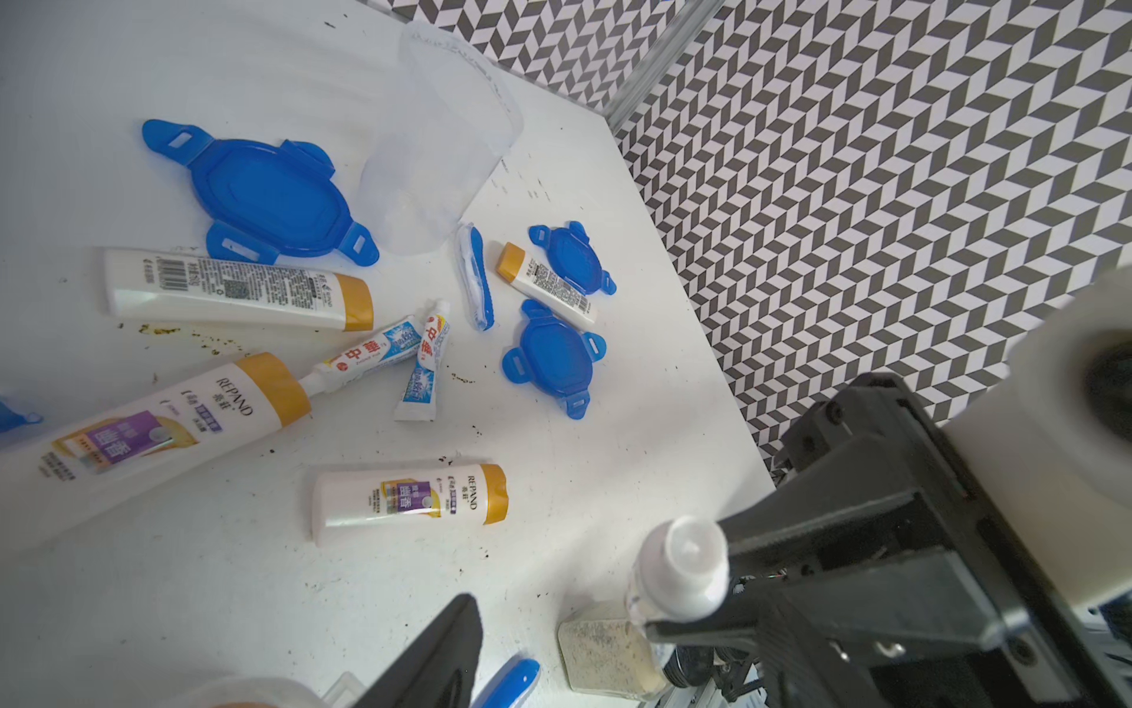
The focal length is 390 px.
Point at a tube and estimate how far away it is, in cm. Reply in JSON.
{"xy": [159, 286], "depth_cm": 21.2}
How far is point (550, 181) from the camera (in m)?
0.560
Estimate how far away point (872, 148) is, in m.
0.562
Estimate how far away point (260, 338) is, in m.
0.254
